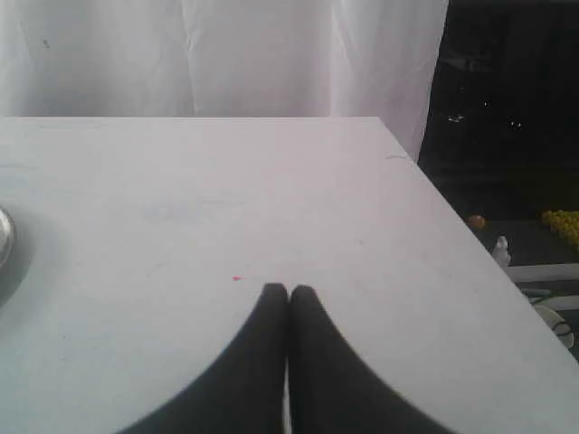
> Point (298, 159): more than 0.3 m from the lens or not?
Yes.
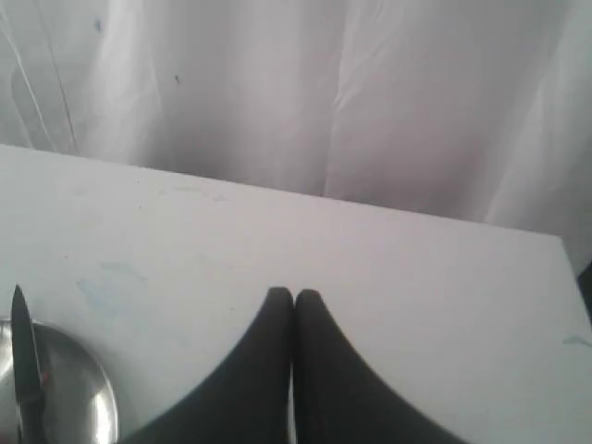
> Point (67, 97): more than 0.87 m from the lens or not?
No.
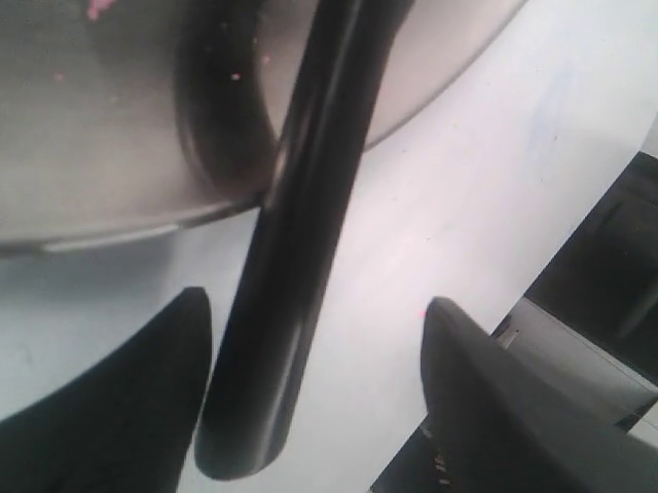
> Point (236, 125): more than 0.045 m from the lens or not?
Yes.
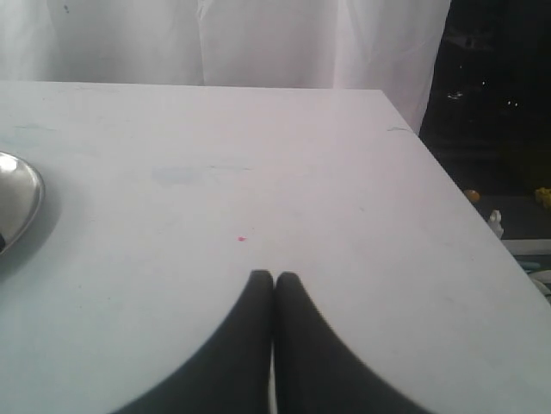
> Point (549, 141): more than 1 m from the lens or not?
Yes.
